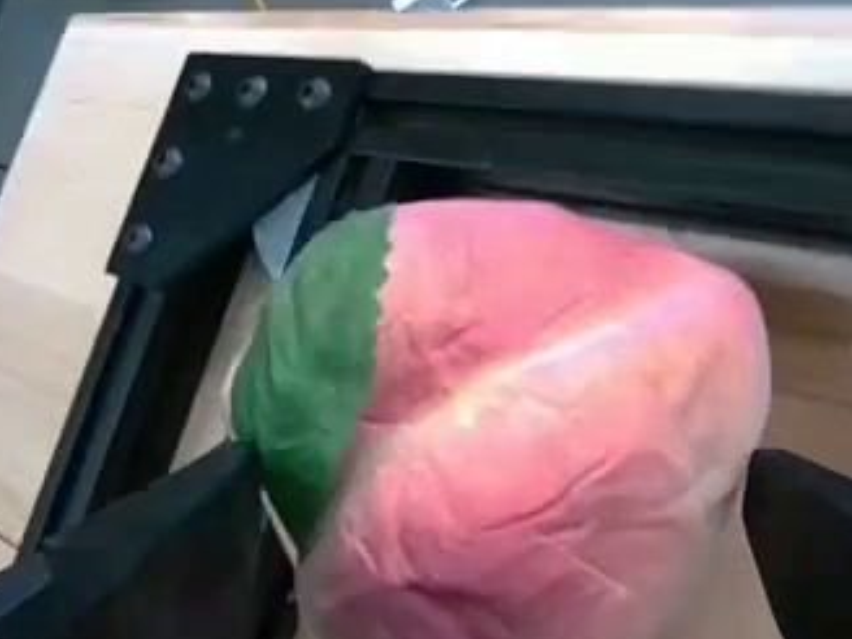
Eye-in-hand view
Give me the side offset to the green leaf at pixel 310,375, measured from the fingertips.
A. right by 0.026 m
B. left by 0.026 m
B
